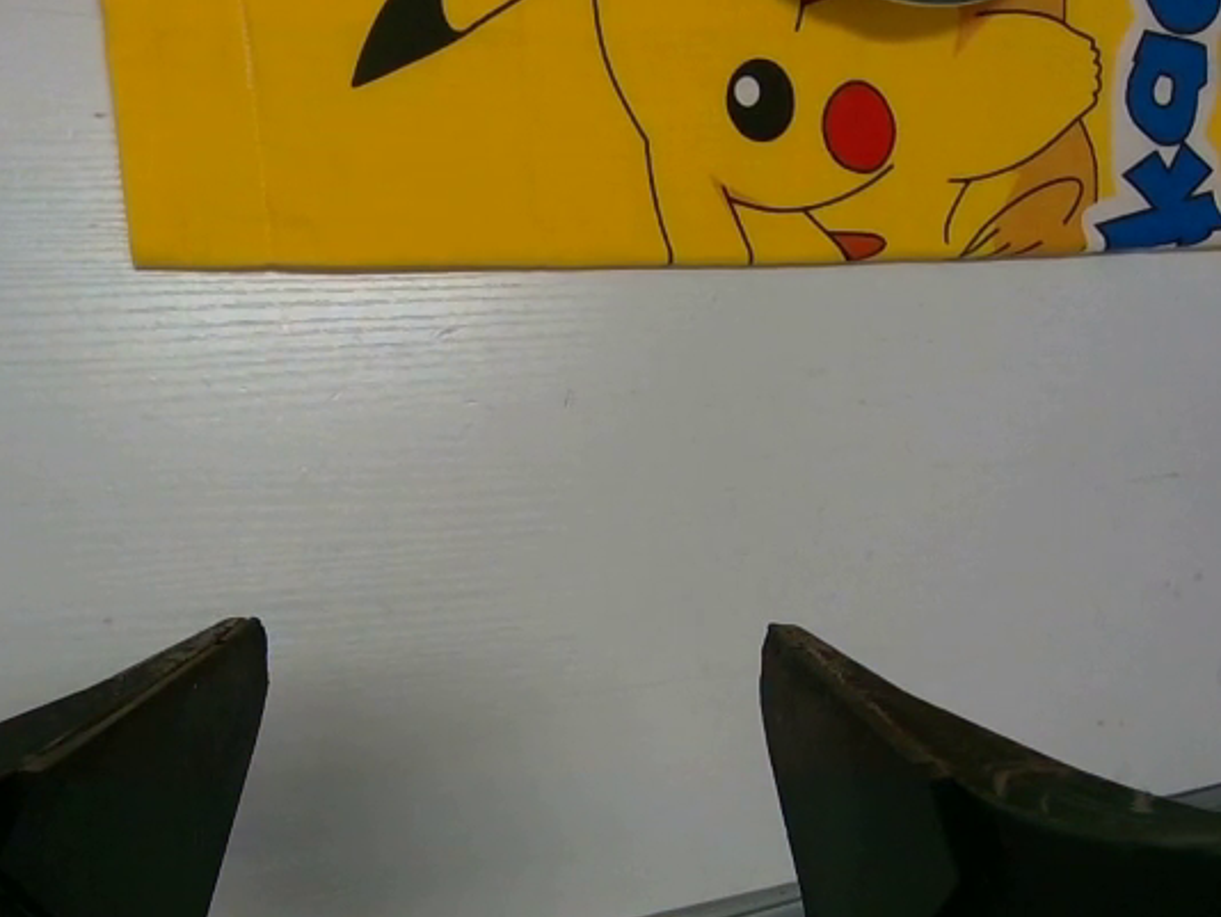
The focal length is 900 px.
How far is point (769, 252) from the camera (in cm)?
34.0
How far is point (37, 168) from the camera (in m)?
0.268
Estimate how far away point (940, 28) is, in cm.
35.5
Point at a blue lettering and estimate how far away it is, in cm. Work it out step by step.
Location: (1169, 60)
Edges: (1150, 137), (1180, 38)
Apparent size = sqrt((1180 - 1150)^2 + (137 - 38)^2) = 103 px
Actual size: about 4.5 cm
Distance from the camera = focal length * actual size / apparent size = 900 * 4.5 / 103 = 39.3 cm
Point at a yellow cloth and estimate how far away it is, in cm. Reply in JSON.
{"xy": [307, 124], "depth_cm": 28.8}
